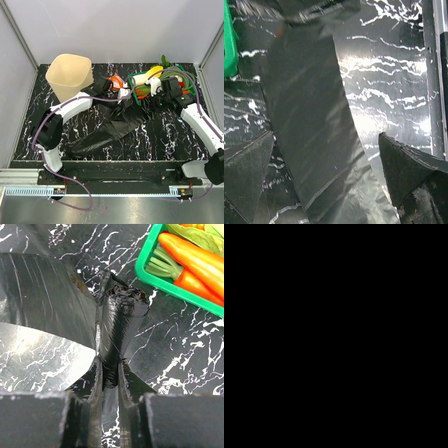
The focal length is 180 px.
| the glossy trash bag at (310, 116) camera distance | 27cm. |
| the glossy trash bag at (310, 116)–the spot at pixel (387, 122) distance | 13cm. |
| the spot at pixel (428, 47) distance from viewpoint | 35cm. |
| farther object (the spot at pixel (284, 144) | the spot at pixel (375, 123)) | The spot at pixel (375, 123). |
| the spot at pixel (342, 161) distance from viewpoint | 27cm. |
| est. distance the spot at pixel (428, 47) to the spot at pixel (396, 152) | 32cm. |
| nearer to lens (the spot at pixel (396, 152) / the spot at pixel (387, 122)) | The spot at pixel (396, 152). |
